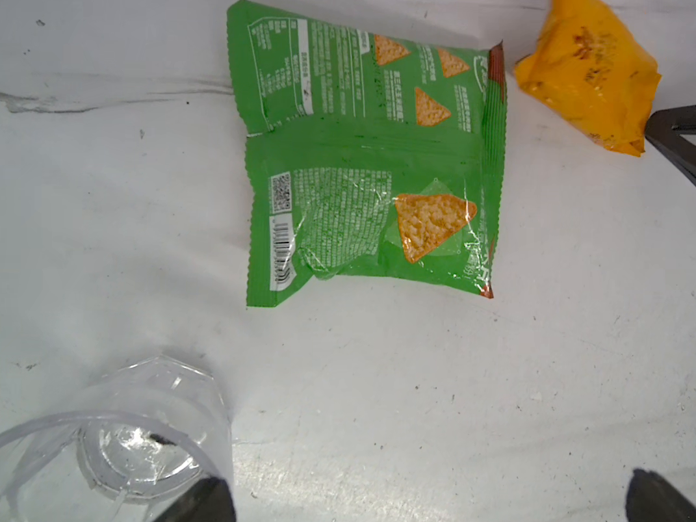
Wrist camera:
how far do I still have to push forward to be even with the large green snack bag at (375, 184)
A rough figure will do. ~5 inches
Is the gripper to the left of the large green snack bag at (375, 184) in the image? no
